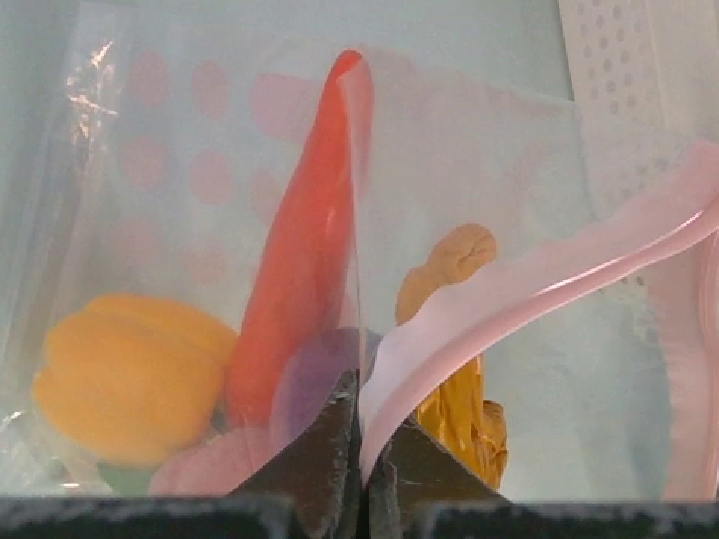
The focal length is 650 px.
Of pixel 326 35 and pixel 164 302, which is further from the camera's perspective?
pixel 326 35

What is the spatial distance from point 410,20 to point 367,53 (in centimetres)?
5.4

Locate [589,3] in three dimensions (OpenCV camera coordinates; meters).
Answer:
(0.154, -0.177, 0.439)

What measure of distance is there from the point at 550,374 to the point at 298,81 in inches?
10.33

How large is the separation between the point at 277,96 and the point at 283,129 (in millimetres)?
19

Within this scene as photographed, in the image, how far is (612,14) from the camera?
0.424 metres

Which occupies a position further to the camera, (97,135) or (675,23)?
(675,23)

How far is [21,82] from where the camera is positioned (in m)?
0.325

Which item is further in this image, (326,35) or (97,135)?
(326,35)

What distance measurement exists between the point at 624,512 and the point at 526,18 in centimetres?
48.5

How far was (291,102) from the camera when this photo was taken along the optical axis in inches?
15.19

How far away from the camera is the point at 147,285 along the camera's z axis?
34.3 cm

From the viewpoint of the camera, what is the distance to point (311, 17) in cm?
39.5

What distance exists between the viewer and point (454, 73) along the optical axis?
0.432 meters

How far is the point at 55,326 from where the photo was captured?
0.324m

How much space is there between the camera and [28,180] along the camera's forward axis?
32.3cm

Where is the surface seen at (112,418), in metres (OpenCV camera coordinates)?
(-0.115, 0.070, 0.303)

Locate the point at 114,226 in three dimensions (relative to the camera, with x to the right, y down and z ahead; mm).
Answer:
(-126, -22, 339)

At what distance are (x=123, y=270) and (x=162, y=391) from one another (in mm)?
76

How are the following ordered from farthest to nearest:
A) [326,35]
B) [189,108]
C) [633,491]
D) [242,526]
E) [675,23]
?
[675,23] → [633,491] → [326,35] → [189,108] → [242,526]

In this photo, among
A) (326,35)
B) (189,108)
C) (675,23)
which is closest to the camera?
(189,108)

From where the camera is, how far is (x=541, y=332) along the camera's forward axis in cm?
45.8

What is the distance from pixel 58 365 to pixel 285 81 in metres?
0.199
